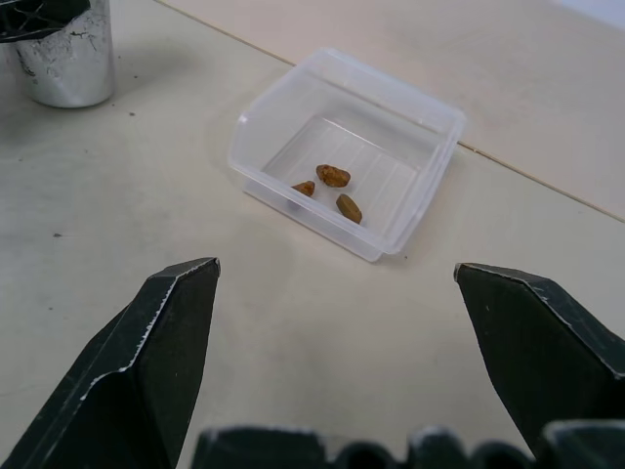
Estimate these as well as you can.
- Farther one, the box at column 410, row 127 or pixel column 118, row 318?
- the box at column 410, row 127
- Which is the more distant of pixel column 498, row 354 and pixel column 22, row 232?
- pixel column 22, row 232
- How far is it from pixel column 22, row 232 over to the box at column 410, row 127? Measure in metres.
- 0.251 metres
